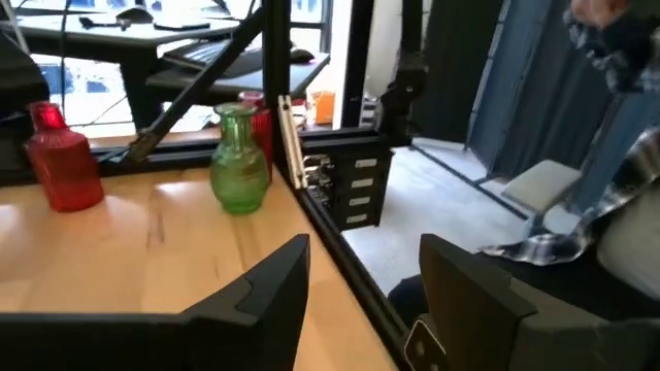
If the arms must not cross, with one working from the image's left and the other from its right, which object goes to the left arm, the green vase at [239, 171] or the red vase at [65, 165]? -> the red vase
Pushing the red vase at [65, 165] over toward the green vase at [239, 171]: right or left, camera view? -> right
